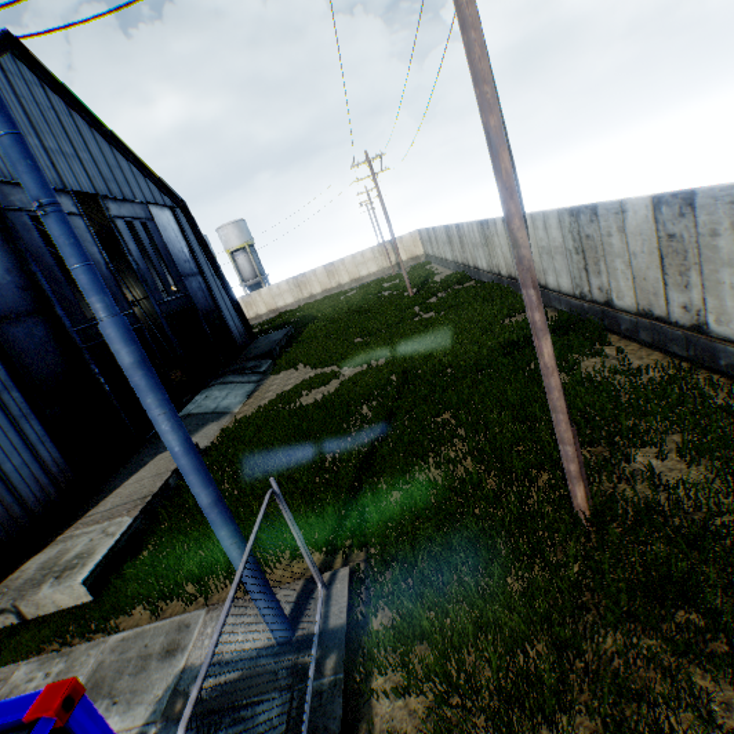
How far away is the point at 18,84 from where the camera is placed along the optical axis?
18.8 meters

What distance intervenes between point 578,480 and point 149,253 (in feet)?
80.4

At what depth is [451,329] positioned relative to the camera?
18.9 meters

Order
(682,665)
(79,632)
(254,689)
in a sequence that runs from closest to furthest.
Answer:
(682,665) → (254,689) → (79,632)

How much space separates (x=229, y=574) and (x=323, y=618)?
276 centimetres

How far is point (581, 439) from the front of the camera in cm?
853

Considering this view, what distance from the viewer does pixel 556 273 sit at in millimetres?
16193

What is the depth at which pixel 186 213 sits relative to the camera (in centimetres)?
3182

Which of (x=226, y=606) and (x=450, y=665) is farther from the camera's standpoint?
(x=450, y=665)

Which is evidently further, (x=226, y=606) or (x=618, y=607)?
(x=618, y=607)

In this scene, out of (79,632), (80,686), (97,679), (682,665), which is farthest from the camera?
(79,632)

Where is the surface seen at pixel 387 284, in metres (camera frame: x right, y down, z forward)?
(2.02, -8.22, 45.66)

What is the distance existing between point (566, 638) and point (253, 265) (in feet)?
199

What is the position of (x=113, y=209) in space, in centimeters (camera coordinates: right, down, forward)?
(-1256, -775, 2224)

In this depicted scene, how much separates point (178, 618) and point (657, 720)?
724 cm

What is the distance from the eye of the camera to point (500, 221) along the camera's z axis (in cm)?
2077

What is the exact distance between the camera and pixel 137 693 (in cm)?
634

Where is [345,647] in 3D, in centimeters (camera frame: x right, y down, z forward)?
(-30, 392, 590)

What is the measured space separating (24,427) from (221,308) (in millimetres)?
20071

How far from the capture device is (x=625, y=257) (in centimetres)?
1149

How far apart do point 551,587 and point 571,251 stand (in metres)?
11.7

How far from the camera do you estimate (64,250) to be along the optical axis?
478cm

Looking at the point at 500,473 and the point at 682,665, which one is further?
the point at 500,473
